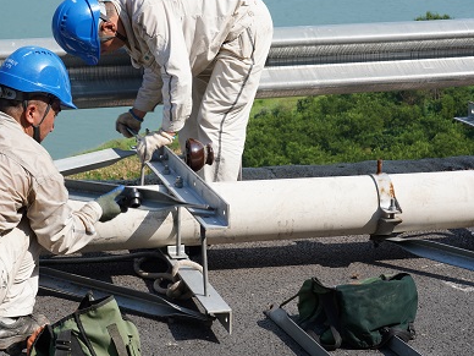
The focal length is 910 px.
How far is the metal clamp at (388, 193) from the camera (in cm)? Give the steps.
Endpoints: (381, 159), (382, 236)
Real size ≈ 38.1 cm
Size in the image = √((382 - 381)² + (236 - 159)²) = 77 px
Depth = focal length · real size / size in the image = 910 · 38.1 / 77 = 450.3 cm
